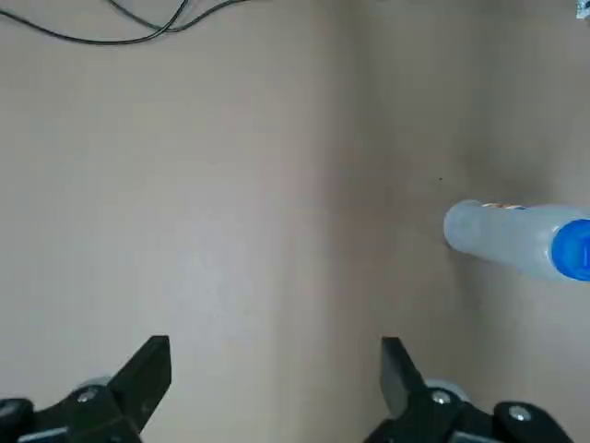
How far are the pincers' tips from the blue cap located at [570, 248]? Roughly is fine. Answer in a sentence.
I estimate 34 centimetres.
